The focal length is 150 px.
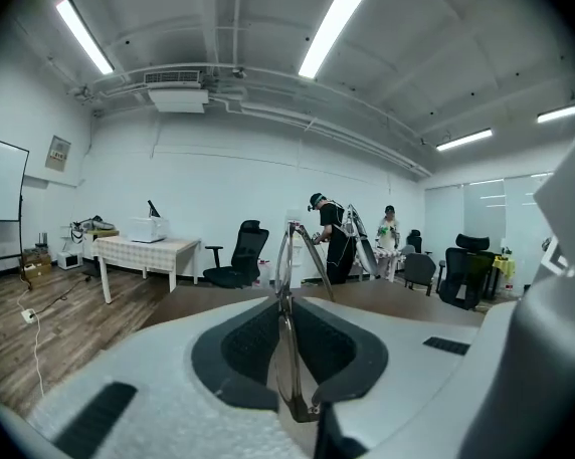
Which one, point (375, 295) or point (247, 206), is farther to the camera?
point (247, 206)

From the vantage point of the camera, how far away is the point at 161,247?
3.995 feet

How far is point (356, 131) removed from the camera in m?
2.67

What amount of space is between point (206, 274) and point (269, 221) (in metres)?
1.28

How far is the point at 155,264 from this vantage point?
1157 millimetres

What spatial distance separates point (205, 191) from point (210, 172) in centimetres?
32.4

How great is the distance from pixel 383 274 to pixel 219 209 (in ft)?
9.42

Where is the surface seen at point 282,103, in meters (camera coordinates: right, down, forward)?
(-0.066, -2.186, 2.169)

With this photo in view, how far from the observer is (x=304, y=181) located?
2627 millimetres

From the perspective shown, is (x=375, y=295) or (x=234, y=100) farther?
(x=234, y=100)

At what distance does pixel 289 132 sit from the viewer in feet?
8.30

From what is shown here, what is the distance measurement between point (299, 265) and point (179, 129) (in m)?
3.10

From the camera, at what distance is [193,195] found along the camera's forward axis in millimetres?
2107

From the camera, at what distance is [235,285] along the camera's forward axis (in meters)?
1.47

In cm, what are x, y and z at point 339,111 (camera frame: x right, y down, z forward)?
(106.1, -235.8, 250.0)

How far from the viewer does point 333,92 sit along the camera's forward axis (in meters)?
2.17

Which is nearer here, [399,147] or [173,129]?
[173,129]
